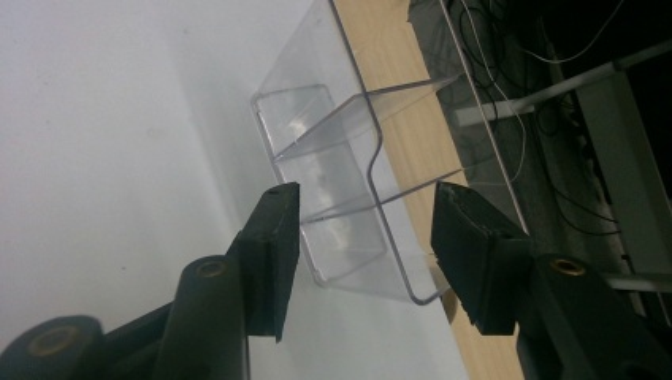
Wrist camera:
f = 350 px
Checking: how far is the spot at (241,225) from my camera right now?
Somewhere near 0.195 metres.

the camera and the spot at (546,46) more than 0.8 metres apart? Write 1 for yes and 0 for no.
1

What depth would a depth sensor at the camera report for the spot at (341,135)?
Around 0.143 metres.

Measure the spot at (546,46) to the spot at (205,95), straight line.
The distance is about 1.915 metres.

